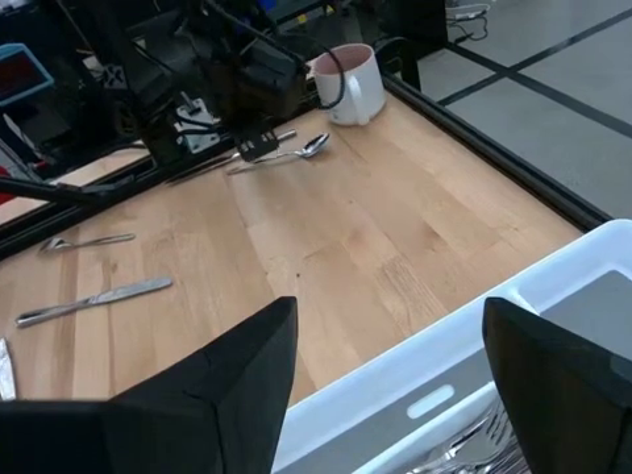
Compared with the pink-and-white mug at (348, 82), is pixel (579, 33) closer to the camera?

No.

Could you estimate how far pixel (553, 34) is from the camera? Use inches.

Depth: 91.3 inches.

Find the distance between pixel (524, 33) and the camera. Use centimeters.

I'd say 242.8 centimeters.

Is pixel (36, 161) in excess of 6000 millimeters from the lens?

No.

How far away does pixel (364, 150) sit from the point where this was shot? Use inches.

It's 23.8 inches away.

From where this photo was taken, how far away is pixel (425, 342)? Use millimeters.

That's 329 millimeters.

